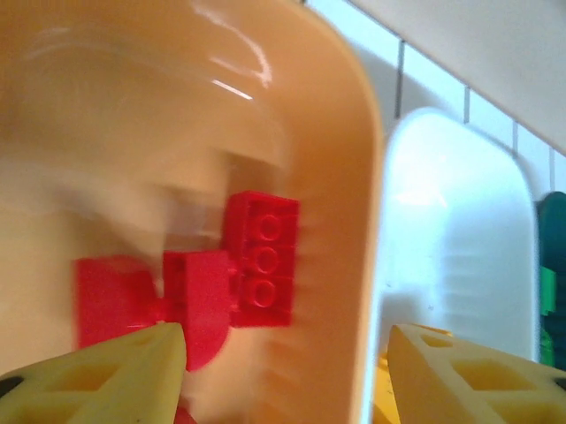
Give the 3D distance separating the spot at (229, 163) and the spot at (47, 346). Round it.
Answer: 11 centimeters.
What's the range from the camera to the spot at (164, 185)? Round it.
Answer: 17 centimeters.
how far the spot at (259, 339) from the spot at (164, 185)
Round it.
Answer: 9 centimeters.
